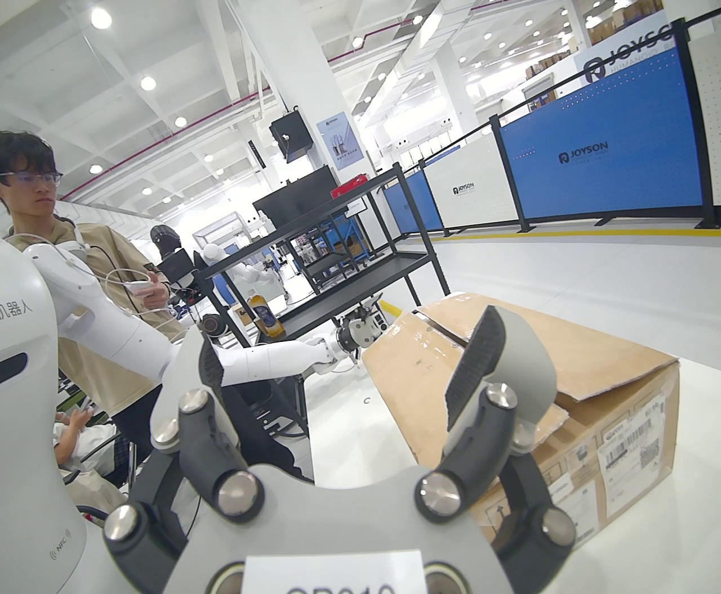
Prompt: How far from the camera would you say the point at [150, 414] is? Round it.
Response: Approximately 30 inches.

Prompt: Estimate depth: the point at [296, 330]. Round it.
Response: Approximately 36 inches.

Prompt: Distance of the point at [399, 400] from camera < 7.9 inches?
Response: No.

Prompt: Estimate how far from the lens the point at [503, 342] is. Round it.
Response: Approximately 3 inches.

